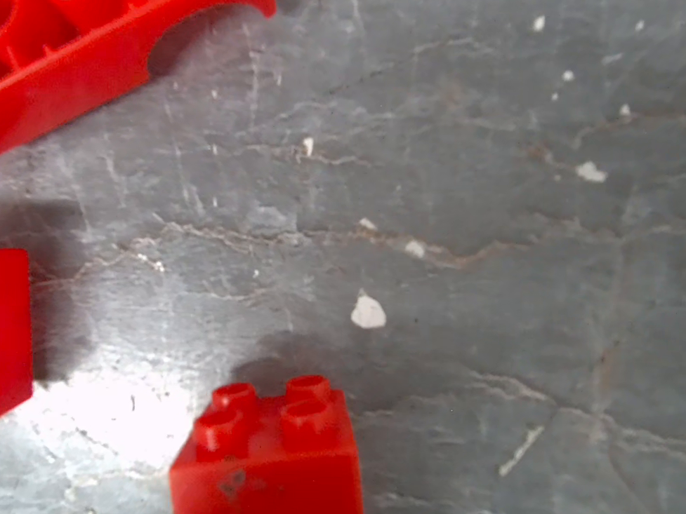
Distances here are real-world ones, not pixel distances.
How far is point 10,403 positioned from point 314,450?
0.065m

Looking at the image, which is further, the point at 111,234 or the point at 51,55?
the point at 111,234

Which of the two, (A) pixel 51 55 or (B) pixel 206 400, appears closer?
(A) pixel 51 55

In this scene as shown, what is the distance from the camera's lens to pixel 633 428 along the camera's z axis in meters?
0.112

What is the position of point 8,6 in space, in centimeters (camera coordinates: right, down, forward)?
(-6.2, -4.4, 8.3)

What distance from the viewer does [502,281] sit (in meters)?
0.109

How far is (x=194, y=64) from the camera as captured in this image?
102 millimetres

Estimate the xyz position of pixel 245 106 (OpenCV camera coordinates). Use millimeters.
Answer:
(-22, -31, 103)

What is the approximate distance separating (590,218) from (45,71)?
0.111m

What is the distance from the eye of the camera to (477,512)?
0.362 feet

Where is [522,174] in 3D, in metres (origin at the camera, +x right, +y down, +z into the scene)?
(0.038, -0.017, 0.108)

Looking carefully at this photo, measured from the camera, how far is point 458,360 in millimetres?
109

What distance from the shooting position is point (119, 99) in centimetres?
10.1

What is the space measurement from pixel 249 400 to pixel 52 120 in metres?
0.068

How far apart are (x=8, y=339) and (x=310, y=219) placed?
6.7 centimetres

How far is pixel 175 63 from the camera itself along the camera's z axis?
102 mm

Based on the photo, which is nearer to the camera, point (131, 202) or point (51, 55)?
point (51, 55)

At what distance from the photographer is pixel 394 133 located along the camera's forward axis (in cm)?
10.6

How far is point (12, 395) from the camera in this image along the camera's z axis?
90 millimetres

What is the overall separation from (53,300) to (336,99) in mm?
77
